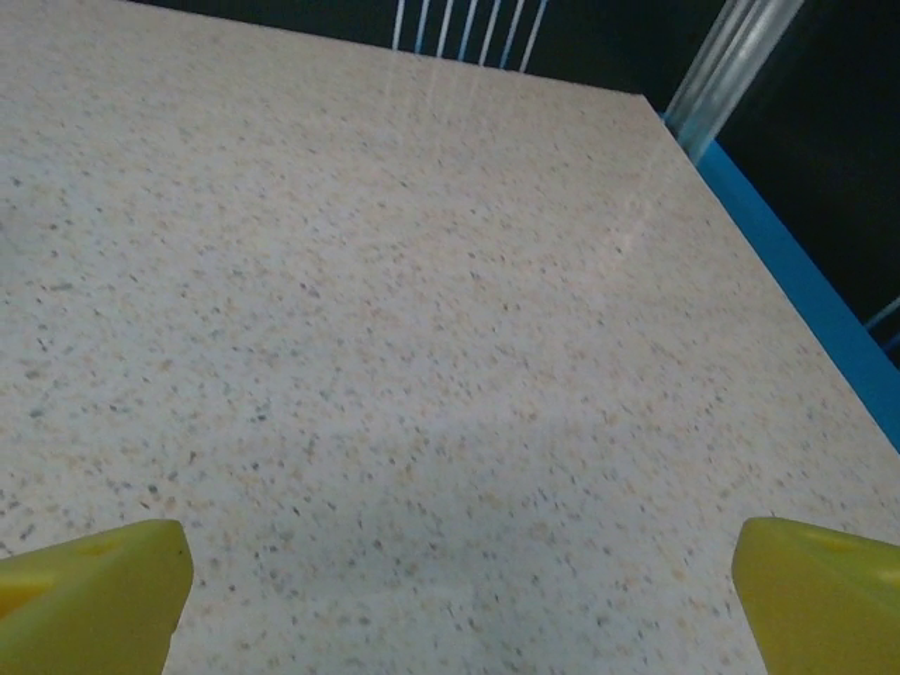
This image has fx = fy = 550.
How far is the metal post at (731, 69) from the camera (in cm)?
47.7
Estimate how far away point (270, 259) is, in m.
0.263
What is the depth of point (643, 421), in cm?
25.4
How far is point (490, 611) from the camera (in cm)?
18.4
